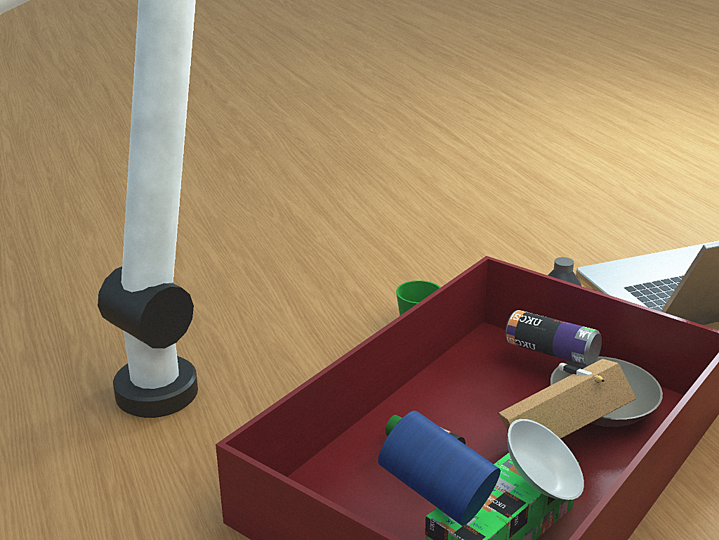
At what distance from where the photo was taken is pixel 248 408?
4.405 ft

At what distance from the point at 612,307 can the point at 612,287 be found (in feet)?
0.846

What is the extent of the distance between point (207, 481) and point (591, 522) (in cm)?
49.6

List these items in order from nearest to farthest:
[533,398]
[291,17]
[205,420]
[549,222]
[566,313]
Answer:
[533,398] < [205,420] < [566,313] < [549,222] < [291,17]

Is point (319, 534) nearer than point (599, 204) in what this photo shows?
Yes

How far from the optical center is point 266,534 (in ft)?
3.563

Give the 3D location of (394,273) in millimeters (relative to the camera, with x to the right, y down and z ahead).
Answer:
(63, 6, 1702)

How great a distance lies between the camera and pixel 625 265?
1.697 meters

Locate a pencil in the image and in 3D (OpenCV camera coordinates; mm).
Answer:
[578,371], at (290, 135, 1243)

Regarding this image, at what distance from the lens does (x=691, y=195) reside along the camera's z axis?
2006mm

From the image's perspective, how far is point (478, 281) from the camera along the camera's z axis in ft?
4.870

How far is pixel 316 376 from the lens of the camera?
120.1 cm

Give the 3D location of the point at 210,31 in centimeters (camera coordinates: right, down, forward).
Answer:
(-52.6, -83.8, 330.0)

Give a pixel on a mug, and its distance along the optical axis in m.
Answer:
[439, 467], 0.973 m

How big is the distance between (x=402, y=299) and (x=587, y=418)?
376 mm

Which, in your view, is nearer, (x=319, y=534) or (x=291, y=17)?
(x=319, y=534)

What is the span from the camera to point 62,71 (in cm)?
287.3

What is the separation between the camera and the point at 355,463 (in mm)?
1229

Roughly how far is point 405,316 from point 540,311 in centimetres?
25.4
